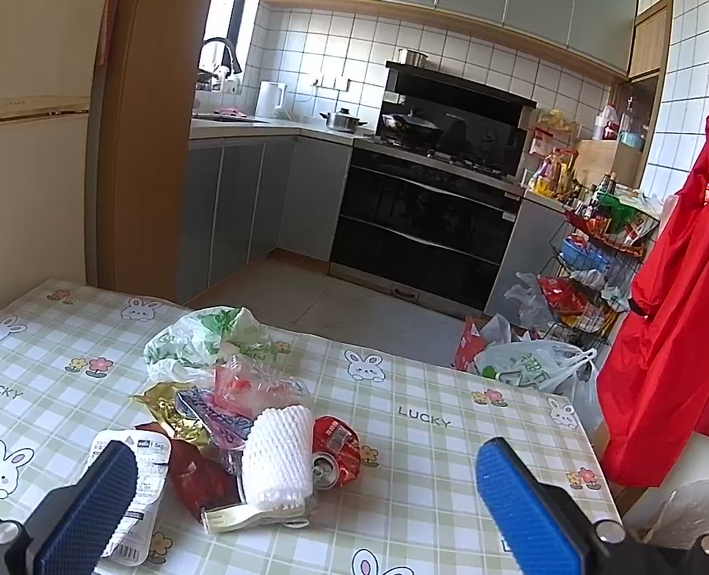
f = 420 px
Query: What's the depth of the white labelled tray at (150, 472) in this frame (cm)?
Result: It's about 39.8 cm away.
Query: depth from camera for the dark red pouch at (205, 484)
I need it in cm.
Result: The dark red pouch at (205, 484) sits about 43.0 cm away.
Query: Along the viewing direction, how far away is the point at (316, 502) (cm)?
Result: About 44.3 cm from the camera.
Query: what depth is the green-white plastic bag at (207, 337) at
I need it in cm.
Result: Approximately 61.1 cm.
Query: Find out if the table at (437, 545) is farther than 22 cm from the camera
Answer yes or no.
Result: Yes
